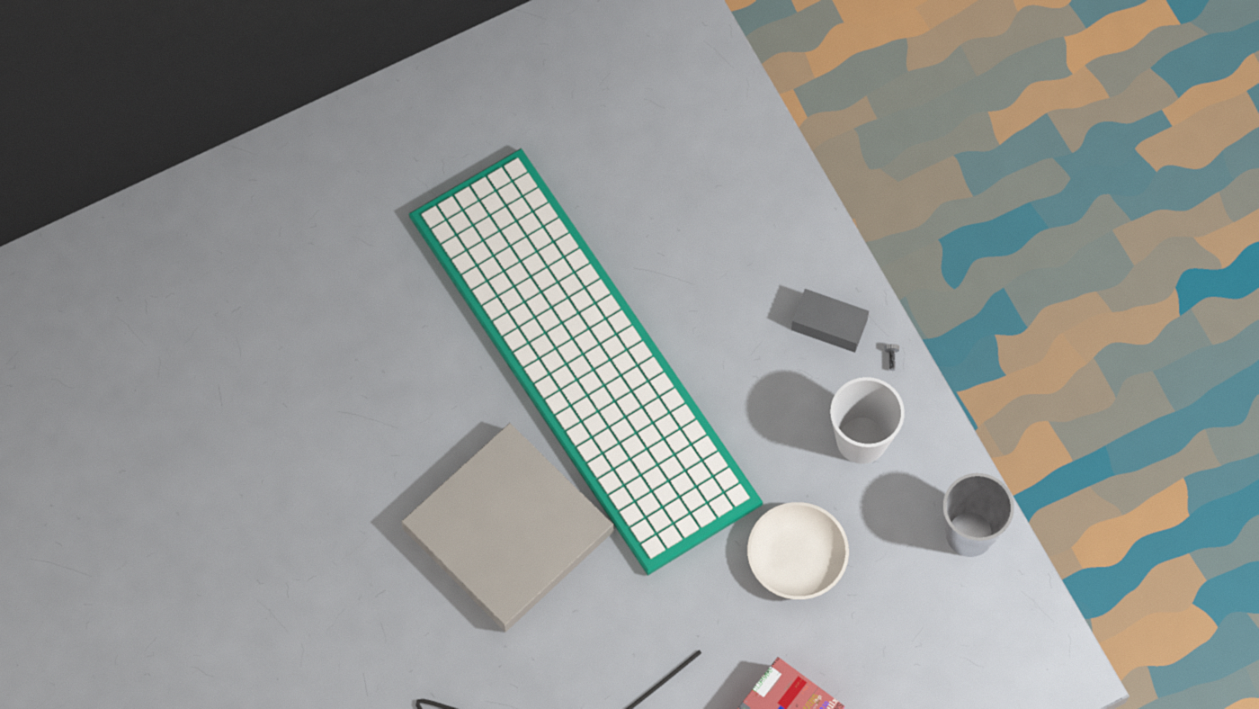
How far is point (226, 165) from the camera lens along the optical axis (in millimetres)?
3309

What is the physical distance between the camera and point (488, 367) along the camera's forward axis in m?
3.236

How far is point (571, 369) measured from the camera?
3.219m

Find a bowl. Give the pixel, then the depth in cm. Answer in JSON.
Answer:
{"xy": [798, 551], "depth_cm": 316.8}

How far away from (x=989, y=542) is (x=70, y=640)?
865 mm

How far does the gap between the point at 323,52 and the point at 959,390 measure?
1053 millimetres

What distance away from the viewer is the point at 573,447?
319.3 centimetres

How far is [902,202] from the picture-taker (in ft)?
13.293

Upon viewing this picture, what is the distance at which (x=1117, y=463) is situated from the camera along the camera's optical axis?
3938 mm

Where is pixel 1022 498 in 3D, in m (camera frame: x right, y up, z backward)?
(0.461, -0.169, -3.923)

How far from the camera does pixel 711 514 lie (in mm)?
3167

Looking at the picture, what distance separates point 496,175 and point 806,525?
463 mm

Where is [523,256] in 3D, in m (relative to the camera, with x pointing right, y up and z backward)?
(-0.103, 0.095, -3.257)

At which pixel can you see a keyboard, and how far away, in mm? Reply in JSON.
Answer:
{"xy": [585, 361], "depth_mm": 3220}

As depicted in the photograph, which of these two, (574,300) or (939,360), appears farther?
(939,360)

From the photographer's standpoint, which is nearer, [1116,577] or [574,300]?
[574,300]

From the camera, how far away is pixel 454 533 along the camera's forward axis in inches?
124.11

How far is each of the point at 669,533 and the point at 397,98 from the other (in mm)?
531
